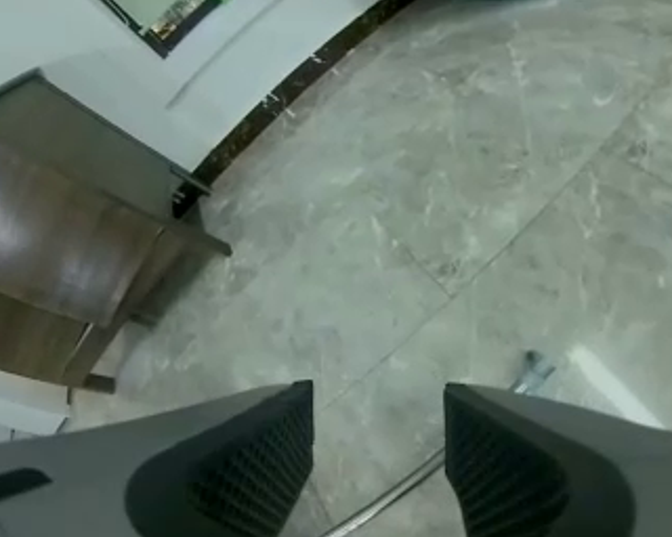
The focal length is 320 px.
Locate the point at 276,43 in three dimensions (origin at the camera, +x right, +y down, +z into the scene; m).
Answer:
(-0.235, -0.805, 0.980)

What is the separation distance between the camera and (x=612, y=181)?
414mm

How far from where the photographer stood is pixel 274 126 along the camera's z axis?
1.152 meters

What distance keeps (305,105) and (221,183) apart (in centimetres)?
44.5

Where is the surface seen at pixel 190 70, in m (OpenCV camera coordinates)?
(-0.519, -0.666, 0.933)

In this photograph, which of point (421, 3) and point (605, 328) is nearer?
point (605, 328)

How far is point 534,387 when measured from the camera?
39.5cm

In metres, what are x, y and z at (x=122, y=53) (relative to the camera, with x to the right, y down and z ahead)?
(-0.712, -0.671, 0.804)

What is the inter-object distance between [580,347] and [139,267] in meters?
1.001

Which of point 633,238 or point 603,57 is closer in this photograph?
point 633,238

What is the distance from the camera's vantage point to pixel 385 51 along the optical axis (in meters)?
0.959

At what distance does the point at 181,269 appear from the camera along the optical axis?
3.635 ft

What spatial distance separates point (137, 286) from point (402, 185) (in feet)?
2.540

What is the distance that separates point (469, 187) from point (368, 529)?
25.18 inches

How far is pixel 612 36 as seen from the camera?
481 millimetres

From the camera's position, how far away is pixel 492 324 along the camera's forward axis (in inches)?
18.27

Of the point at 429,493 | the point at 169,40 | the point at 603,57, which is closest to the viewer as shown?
the point at 429,493

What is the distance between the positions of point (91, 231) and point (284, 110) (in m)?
0.820

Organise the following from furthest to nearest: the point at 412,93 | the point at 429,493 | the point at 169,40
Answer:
1. the point at 169,40
2. the point at 412,93
3. the point at 429,493

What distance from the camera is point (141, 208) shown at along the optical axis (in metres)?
0.746

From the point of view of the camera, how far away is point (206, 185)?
1236mm

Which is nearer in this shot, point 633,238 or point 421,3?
point 633,238

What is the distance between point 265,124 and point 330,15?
0.491 m
